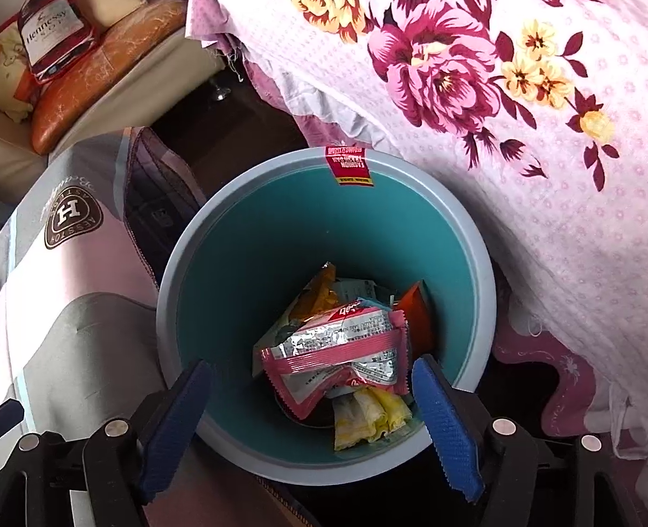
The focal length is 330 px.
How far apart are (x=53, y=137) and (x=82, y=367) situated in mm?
930

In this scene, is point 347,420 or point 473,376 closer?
point 473,376

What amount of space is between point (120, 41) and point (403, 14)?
0.99 m

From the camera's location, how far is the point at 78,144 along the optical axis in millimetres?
317

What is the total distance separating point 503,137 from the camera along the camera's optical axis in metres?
0.19

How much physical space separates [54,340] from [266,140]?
86.1 cm

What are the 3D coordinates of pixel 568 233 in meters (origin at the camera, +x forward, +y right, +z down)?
(0.172, 0.159, -0.021)

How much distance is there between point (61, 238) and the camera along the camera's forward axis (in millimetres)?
228

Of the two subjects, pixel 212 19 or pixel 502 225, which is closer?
pixel 502 225

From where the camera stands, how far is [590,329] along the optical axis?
0.628 feet

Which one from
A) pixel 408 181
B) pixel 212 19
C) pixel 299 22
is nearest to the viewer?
pixel 408 181

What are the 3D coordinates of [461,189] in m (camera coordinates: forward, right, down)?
(0.267, 0.120, -0.065)

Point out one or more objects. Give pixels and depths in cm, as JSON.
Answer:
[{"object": "round bin", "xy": [221, 215], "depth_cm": 25.9}]

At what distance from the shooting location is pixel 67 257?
217 millimetres

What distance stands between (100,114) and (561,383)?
3.997 feet

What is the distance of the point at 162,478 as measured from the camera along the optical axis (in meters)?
0.06

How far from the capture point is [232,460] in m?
0.17

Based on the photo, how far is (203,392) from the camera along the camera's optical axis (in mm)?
103
